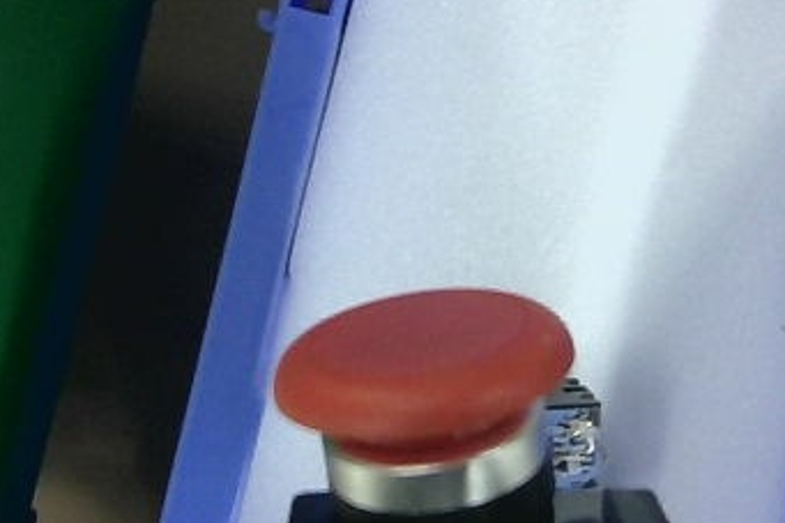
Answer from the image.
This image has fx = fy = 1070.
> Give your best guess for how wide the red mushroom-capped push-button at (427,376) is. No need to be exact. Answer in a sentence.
From the image, the width of the red mushroom-capped push-button at (427,376) is estimated at 4 cm.
